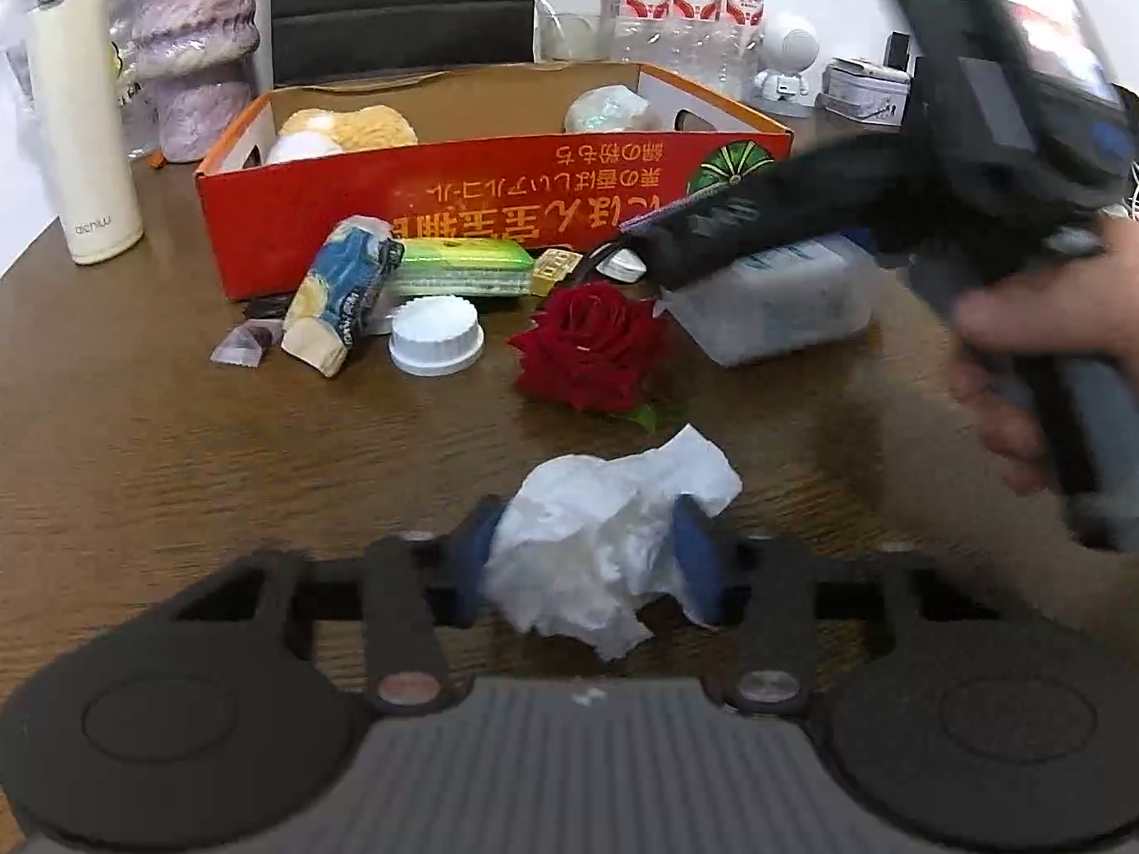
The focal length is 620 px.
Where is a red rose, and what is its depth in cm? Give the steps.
Position in the image: (590, 350)
Endpoints: (526, 329), (659, 364)
Size in pixels = sqrt((659 - 526)**2 + (364 - 329)**2) = 138 px
Real size ~ 5.2 cm
Distance from the camera = focal length * real size / size in pixels = 620 * 5.2 / 138 = 23.4 cm
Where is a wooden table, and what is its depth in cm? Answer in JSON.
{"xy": [102, 456], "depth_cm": 18.9}
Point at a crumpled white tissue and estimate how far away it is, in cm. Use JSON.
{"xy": [607, 539], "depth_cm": 13.2}
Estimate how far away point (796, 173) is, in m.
0.171
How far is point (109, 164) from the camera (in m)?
0.300
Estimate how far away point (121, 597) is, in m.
0.143
